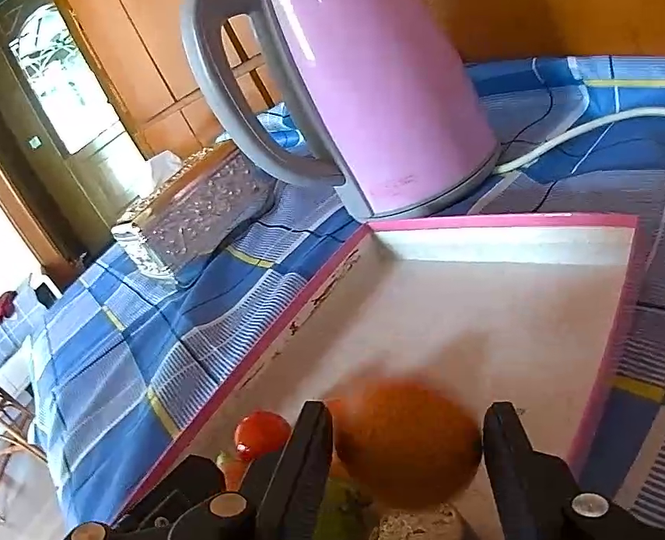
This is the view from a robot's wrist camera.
Let me know the depth of pixel column 384, row 173. Round it. 0.35 meters
What distance separates pixel column 236, row 370 from pixel column 642, row 54? Round it. 0.42 meters
Pixel column 306, row 228 farther than pixel column 236, row 370 by? Round it. 0.19 meters
How far away from the viewer does pixel column 218, row 189 sit? Round it. 0.53 meters
Estimate the distance from the camera to pixel column 642, row 54. Round it. 0.33 meters
So how far is pixel column 306, row 228 from pixel column 550, row 296? Round it. 0.27 meters
